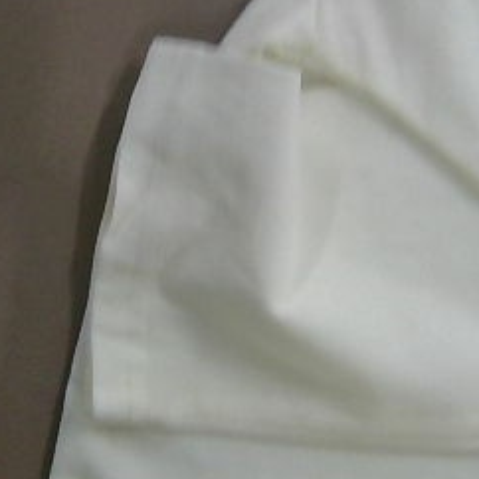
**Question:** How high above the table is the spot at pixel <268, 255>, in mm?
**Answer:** 15 mm

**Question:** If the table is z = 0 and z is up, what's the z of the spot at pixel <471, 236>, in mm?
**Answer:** 0 mm

